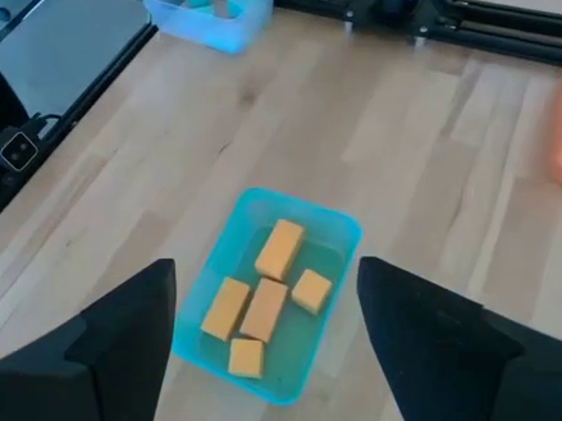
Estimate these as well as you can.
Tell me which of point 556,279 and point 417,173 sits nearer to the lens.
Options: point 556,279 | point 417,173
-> point 556,279
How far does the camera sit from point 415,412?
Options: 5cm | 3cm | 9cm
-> 9cm
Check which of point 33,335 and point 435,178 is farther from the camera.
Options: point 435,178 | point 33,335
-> point 435,178
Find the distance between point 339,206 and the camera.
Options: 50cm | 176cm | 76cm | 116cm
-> 50cm
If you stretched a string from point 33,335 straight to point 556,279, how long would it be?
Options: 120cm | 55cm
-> 55cm
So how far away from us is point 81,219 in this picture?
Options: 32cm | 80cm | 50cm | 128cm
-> 50cm
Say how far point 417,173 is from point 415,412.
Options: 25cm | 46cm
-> 46cm
